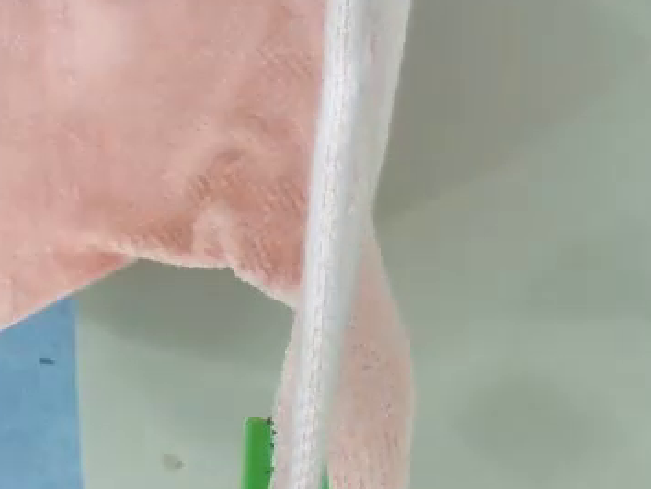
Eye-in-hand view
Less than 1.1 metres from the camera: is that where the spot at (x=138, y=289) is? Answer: yes
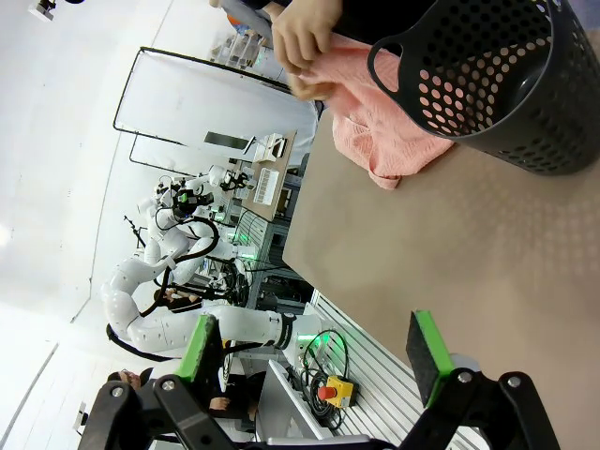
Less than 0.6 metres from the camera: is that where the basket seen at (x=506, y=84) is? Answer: yes
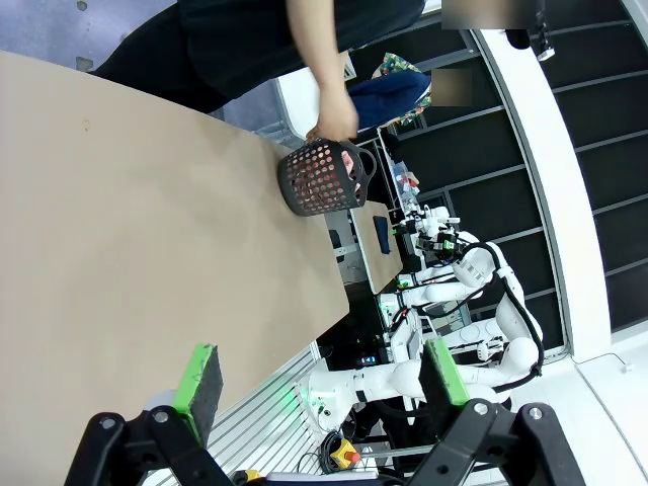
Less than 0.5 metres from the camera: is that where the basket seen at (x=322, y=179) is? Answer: no
